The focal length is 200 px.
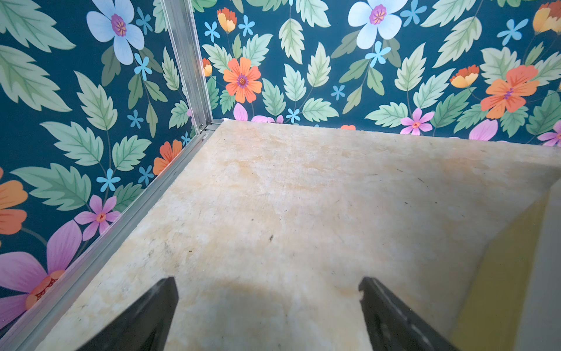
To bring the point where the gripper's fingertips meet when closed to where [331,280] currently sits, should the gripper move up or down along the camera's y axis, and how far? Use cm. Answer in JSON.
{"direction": "down", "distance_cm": 4.5}

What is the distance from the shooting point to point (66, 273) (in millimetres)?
232

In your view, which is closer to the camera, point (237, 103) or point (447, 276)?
point (447, 276)

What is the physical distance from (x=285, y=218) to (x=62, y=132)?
0.915 ft

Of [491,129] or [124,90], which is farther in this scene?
[491,129]

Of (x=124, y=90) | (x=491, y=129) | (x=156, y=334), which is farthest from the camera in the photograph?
(x=491, y=129)

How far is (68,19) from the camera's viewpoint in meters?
0.219

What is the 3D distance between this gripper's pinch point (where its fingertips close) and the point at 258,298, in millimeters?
103

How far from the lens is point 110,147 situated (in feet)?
0.923

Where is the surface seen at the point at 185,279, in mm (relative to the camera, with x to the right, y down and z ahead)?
(-86, 96, 195)

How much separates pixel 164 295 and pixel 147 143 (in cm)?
32.3

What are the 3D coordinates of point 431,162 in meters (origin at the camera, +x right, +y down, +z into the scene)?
(0.276, -0.023, 0.336)

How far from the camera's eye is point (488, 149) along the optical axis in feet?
1.211

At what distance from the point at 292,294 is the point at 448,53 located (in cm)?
44.5

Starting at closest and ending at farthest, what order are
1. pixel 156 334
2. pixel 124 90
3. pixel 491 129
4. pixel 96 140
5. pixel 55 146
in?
pixel 156 334
pixel 55 146
pixel 96 140
pixel 124 90
pixel 491 129

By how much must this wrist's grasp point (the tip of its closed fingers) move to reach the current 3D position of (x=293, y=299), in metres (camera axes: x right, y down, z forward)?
(0.020, 0.055, 0.085)

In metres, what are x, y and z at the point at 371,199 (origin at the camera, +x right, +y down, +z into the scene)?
(0.139, 0.029, 0.271)

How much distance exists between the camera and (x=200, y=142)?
42.8 cm

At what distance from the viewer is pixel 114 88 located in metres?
0.276

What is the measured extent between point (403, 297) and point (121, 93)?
1.380ft

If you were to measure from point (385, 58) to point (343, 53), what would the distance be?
76 millimetres

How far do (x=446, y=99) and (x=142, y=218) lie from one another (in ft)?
1.857

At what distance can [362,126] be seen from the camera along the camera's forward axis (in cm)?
43.4

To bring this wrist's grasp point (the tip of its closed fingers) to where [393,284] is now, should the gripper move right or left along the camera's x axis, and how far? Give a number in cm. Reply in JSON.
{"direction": "right", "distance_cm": 11.7}

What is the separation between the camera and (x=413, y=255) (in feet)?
0.689

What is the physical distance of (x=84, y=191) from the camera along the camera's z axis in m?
0.253

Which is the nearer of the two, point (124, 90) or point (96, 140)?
point (96, 140)
